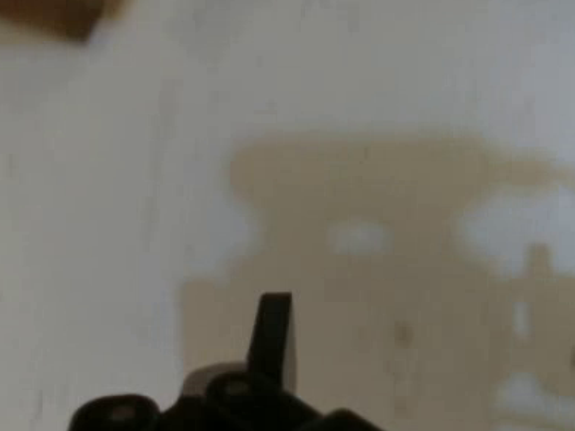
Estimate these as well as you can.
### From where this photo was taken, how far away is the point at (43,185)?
Maybe 349 mm.

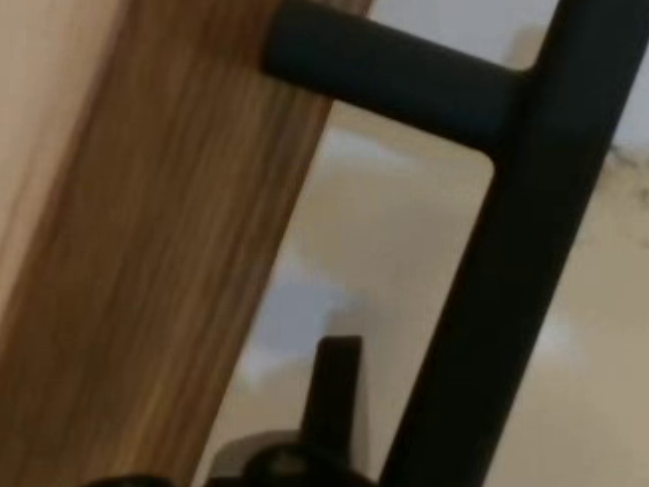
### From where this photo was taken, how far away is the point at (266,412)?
Maybe 266 mm.

